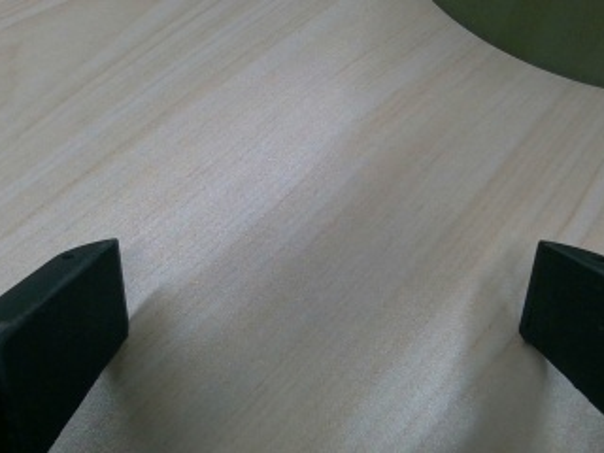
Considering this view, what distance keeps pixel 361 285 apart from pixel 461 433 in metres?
0.04

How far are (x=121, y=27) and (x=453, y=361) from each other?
15.2 cm

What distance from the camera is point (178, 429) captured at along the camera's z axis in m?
0.09

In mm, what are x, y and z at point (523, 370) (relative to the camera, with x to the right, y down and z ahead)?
(52, 34, 98)

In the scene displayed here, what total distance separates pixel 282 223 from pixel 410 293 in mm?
38

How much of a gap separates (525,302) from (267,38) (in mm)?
116

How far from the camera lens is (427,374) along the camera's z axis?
0.316ft

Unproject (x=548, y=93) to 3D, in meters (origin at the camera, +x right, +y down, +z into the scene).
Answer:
(0.081, -0.044, 0.136)

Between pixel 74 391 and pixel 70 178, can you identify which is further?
pixel 70 178

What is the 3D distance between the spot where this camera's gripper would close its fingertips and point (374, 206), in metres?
0.02

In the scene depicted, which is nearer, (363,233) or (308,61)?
(363,233)

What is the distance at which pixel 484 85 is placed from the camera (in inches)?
5.39

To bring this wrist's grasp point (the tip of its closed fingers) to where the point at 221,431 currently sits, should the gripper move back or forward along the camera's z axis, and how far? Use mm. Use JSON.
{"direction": "back", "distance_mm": 24}

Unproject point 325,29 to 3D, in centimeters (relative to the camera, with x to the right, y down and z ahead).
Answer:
(0.8, -7.1, 14.7)

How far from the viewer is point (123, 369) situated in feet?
0.31

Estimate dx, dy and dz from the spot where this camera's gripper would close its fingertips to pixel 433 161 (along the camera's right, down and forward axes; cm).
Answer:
(3.3, -2.7, 0.9)

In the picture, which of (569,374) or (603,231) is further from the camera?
(603,231)

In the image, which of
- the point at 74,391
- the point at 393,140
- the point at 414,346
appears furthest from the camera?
the point at 393,140

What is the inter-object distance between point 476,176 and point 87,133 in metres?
0.12

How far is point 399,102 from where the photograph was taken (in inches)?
5.22

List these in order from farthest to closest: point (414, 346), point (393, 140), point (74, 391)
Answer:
point (393, 140) > point (414, 346) > point (74, 391)

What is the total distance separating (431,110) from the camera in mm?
132

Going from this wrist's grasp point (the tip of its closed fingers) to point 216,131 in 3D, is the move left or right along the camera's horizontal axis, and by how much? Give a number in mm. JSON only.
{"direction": "left", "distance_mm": 32}

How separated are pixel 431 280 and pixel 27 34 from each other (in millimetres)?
159

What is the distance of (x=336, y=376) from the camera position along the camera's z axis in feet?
0.31

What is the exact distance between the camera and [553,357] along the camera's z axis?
84mm

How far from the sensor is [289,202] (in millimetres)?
115
